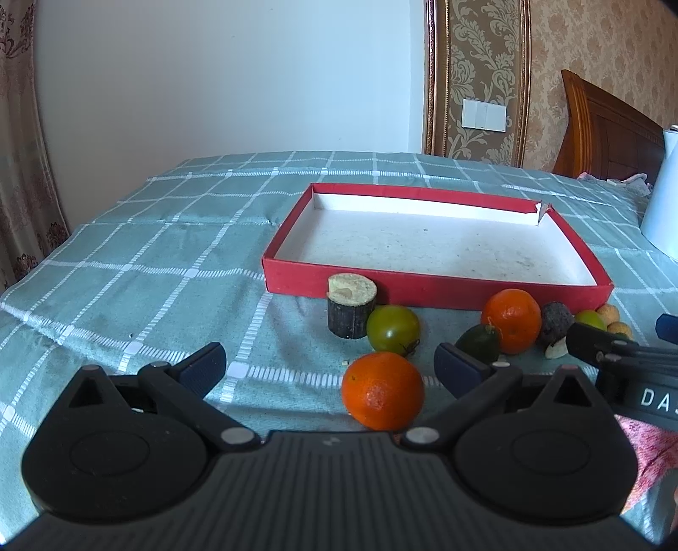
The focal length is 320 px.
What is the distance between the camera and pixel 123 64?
627 mm

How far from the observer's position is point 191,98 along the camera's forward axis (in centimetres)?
74.0

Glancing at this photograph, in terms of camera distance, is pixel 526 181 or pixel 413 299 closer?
pixel 413 299

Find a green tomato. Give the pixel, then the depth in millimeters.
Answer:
(393, 329), 184 millimeters

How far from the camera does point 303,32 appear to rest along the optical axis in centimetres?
68.4

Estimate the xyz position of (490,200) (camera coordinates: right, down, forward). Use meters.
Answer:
(0.201, -0.085, 0.355)

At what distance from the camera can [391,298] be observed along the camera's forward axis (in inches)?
9.19

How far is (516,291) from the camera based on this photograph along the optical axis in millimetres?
185

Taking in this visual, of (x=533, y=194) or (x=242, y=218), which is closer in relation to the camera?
(x=242, y=218)

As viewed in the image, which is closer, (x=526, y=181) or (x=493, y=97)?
(x=526, y=181)

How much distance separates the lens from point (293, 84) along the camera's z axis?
76.5cm

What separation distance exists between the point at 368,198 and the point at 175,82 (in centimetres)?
73.2

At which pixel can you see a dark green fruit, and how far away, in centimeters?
(479, 343), 16.5 centimeters

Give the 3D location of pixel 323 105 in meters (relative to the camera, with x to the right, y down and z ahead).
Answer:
(-0.019, -0.460, 0.813)

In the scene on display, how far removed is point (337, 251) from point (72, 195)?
1.04 m

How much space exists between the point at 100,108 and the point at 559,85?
1.58 m

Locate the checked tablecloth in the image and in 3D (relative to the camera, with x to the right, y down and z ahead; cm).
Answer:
(161, 271), at (-16.8, 0.4, 28.3)

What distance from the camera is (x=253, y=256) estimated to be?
302 mm

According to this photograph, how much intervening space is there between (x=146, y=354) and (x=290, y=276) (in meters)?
0.12

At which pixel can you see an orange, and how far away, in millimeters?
(382, 390), 136 millimeters

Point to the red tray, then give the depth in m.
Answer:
(424, 288), 0.222 m

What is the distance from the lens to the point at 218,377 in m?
0.12
